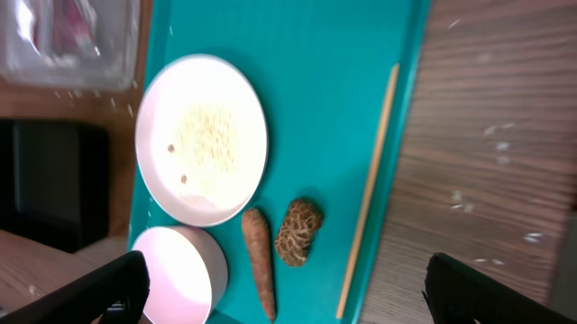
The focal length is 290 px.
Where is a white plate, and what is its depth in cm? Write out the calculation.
Pixel: (199, 79)
Edge pixels: (201, 55), (201, 226)
Span in pixels = 226 − 55 = 171 px
Actual span ≈ 18.7 cm
Depth = focal length × actual span / span in pixels = 290 × 18.7 / 171 = 31.7 cm
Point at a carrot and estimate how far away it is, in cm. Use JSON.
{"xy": [255, 226], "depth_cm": 29.0}
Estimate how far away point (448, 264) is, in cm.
8.3
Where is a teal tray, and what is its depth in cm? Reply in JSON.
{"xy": [315, 49], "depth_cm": 28.1}
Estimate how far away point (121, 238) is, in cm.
41.8
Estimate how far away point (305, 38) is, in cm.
28.4
